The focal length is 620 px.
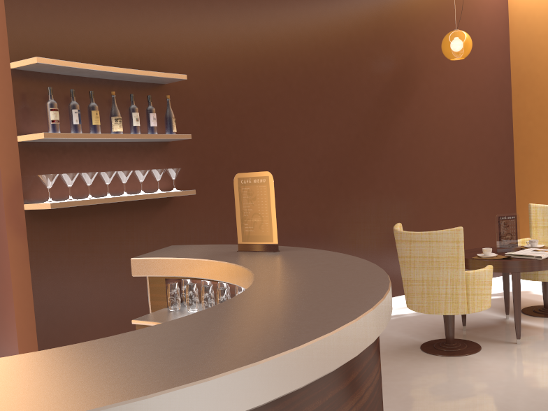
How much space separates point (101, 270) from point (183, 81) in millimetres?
1648

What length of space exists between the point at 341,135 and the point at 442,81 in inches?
59.4

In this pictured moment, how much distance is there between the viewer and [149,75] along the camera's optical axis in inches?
175

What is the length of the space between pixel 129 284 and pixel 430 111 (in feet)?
12.6

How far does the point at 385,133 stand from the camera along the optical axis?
6.42 metres

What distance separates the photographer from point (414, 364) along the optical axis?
460 cm

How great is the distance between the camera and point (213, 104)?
521cm

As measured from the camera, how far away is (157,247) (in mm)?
4781

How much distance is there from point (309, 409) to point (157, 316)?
5.63ft

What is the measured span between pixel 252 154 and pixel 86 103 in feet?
5.37

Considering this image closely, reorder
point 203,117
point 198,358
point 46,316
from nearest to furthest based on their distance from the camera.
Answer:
point 198,358 < point 46,316 < point 203,117

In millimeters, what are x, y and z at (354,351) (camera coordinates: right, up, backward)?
(216, -393, -1650)

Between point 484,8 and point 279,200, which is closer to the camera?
point 279,200

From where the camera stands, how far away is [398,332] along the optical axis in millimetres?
5513

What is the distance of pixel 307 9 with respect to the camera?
19.3ft

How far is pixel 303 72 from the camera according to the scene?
5857 mm

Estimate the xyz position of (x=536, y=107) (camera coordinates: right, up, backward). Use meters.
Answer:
(2.95, 1.10, -6.91)

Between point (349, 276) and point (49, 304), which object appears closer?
point (349, 276)

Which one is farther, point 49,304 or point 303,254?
point 49,304

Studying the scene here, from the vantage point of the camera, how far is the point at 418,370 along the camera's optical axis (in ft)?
14.6

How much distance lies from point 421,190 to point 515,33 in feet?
7.25

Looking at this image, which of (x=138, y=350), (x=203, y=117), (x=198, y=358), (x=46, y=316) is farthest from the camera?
(x=203, y=117)

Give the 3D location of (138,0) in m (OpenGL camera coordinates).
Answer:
(-1.01, 1.53, -4.68)
